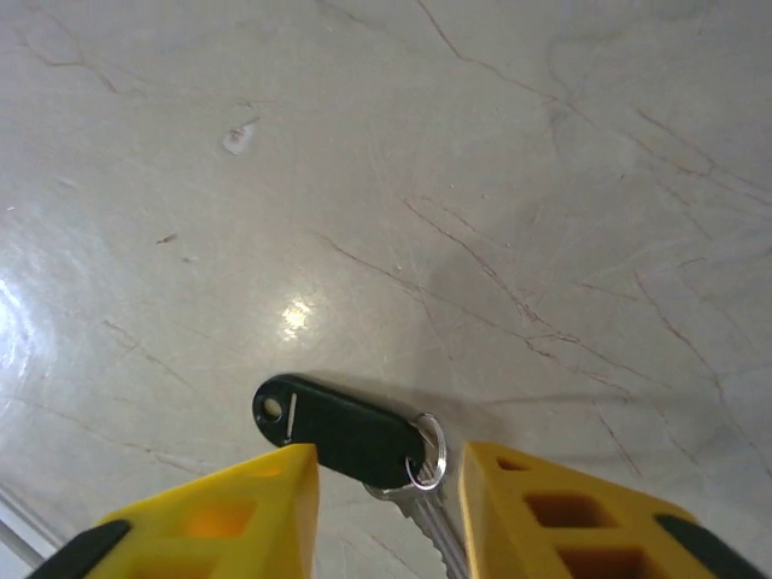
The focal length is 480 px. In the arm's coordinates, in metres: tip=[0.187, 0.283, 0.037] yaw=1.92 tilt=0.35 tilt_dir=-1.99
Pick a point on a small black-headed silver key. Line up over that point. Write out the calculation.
Small black-headed silver key: pixel (344, 432)
Going straight down, the gripper lands at: (415, 407)
Gap right in the picture: about -0.018 m
Gap up in the picture: about -0.008 m
Picture right, in the arm's axes = (cos(yaw), sin(yaw)) = (cos(1.92), sin(1.92)) = (-0.342, 0.940)
Picture up, in the arm's axes = (-sin(yaw), cos(yaw)) = (-0.940, -0.342)
Move = gap right * picture right + gap up * picture up = -0.018 * (-0.342, 0.940) + (-0.008) * (-0.940, -0.342) = (0.014, -0.014) m
New position = tip + move = (0.187, 0.283) + (0.014, -0.014) = (0.201, 0.269) m
Distance to move = sqrt(0.014^2 + (-0.014)^2) = 0.01980 m
Lined up before moving (within 0.02 m)? 0.01980 < 0.02, so yes
